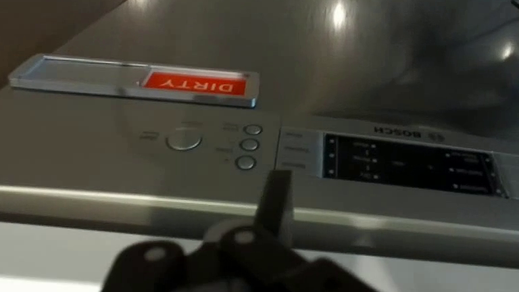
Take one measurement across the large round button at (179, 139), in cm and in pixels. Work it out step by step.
True size ≈ 2.2 cm
Edges: (166, 139), (201, 139)
Size in the image = 201 - 166 = 35 px
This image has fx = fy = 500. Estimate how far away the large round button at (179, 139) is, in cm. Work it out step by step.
Depth = focal length * true size / size in the image = 500 * 2.2 / 35 = 31.4 cm
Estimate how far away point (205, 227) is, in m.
0.283
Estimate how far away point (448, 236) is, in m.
0.292
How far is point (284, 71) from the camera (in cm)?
45.1
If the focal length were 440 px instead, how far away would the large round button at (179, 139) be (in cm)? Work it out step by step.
Depth = focal length * true size / size in the image = 440 * 2.2 / 35 = 27.7 cm
